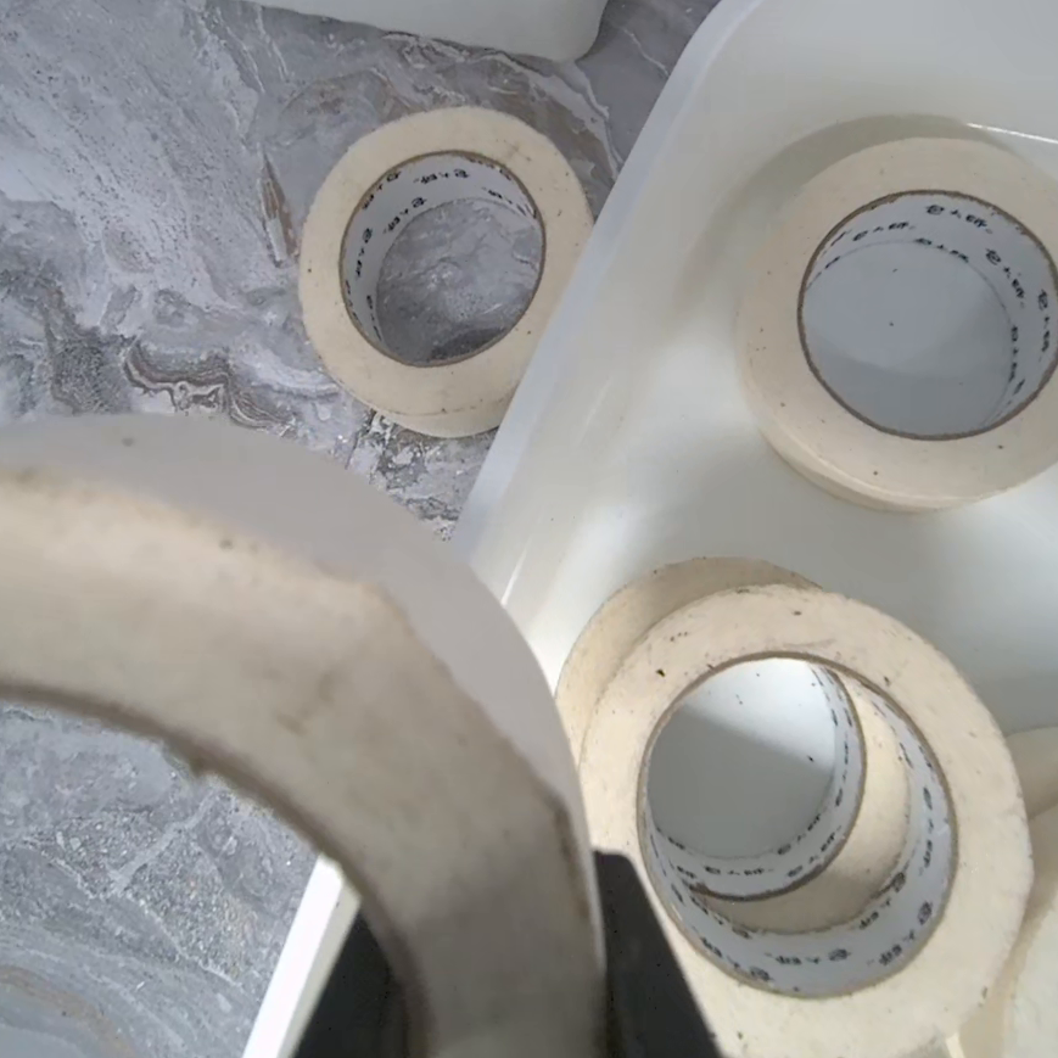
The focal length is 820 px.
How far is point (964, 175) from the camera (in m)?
0.28
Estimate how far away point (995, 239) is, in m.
0.29
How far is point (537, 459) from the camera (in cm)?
25.4
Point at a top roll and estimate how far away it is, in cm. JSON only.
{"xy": [934, 376], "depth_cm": 30.5}
